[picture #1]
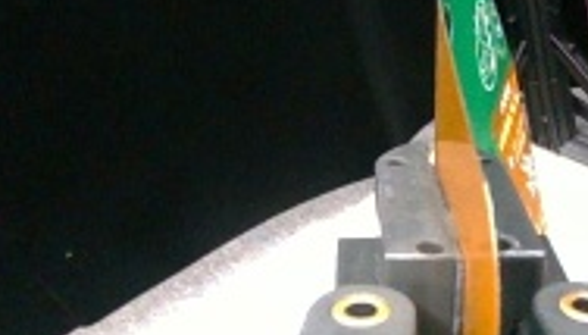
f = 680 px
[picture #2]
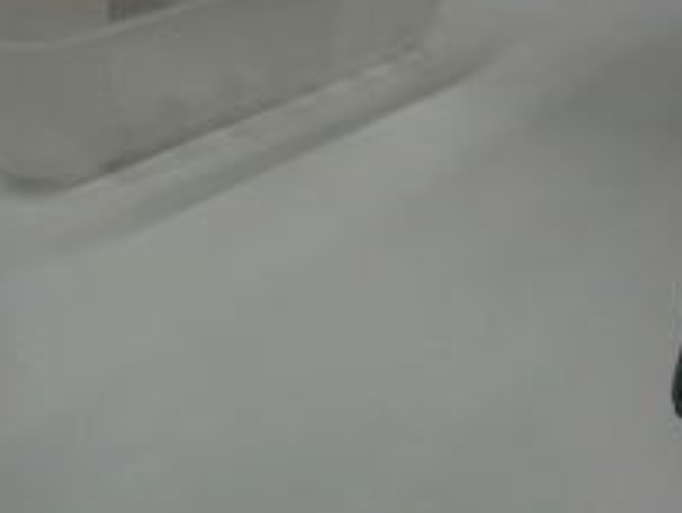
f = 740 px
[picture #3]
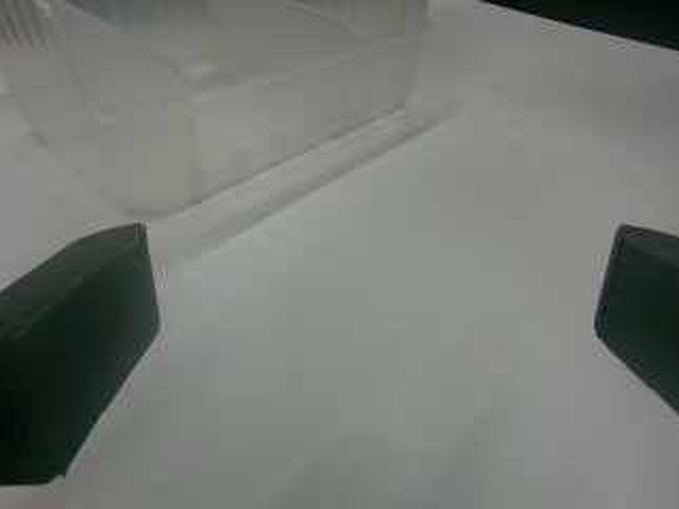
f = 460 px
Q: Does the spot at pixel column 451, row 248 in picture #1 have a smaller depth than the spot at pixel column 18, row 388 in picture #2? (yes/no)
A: Yes
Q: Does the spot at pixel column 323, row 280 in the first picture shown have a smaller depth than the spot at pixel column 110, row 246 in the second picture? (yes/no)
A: No
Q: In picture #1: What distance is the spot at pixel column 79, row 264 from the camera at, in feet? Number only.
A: 4.3
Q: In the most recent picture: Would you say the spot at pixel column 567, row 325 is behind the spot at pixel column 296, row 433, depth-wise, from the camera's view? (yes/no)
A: Yes
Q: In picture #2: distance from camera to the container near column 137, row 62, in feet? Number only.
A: 0.7
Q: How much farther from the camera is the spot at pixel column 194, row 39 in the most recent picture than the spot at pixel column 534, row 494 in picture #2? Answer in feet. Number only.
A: 0.5
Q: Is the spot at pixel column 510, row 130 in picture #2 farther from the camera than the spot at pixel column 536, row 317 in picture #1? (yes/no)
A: Yes
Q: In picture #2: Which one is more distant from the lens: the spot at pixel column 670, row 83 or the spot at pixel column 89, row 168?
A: spot at pixel column 670, row 83
